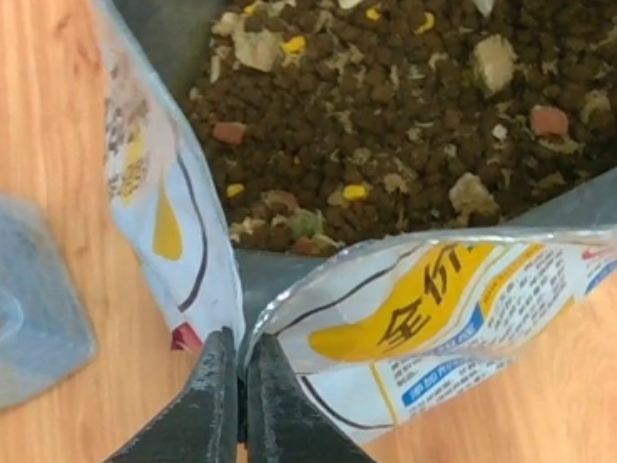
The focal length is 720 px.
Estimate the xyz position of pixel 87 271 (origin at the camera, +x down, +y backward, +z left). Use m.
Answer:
(0.025, -0.433, 0.136)

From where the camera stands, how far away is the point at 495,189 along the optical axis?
28.2 centimetres

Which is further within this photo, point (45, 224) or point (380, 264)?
point (45, 224)

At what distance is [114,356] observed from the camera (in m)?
0.414

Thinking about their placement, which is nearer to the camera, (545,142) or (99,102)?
(545,142)

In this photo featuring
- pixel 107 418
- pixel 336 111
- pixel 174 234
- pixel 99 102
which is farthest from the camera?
pixel 99 102

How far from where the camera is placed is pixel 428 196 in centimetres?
28.8

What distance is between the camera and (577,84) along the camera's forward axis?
0.281 meters

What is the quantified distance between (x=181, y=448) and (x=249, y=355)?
0.044 meters

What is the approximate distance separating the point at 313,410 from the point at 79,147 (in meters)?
0.391

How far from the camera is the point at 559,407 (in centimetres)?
36.7

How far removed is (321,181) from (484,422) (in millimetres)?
161

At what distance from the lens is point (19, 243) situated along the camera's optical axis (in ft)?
1.268

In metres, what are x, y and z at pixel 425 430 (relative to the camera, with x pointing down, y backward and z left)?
(0.103, -0.374, -0.060)

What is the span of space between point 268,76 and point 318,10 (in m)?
0.034

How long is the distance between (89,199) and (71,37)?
11.8 centimetres

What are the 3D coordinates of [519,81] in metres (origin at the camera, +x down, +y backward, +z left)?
(-0.057, -0.287, -0.080)

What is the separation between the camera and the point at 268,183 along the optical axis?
30.3 centimetres

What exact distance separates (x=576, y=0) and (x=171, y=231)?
0.198 m

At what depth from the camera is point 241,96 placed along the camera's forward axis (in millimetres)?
309

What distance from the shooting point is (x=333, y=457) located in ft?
0.279

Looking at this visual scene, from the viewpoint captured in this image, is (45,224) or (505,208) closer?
(505,208)

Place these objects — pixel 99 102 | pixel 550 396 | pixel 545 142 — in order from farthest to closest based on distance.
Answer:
pixel 99 102 > pixel 550 396 > pixel 545 142
